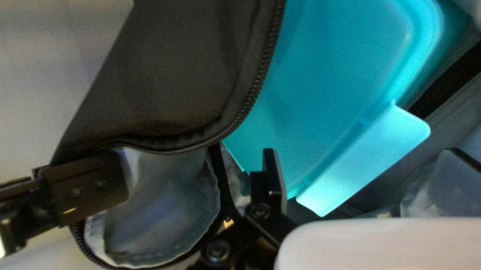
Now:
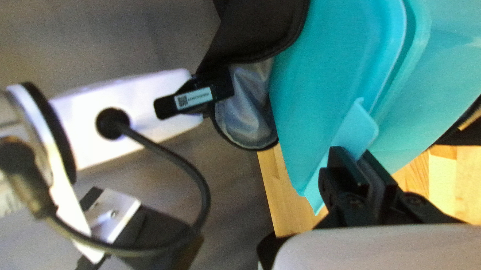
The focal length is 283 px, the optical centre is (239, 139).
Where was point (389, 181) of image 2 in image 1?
on the gripper
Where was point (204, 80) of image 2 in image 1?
moved
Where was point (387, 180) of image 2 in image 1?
on the gripper
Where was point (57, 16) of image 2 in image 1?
out of view
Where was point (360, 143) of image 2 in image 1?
moved
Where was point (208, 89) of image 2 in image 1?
moved
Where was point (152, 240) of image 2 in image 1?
moved
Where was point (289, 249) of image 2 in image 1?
on the gripper
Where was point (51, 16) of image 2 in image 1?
out of view
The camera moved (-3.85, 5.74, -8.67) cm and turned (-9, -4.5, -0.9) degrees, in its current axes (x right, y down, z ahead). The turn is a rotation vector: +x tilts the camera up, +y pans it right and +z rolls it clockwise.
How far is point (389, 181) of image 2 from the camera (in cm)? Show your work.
Match in image 1: it moves with the camera, so can't triangulate
Depth ≈ 11.8 cm
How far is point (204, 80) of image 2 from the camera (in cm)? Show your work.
Match in image 1: it moved, so can't triangulate
Depth ≈ 22.8 cm
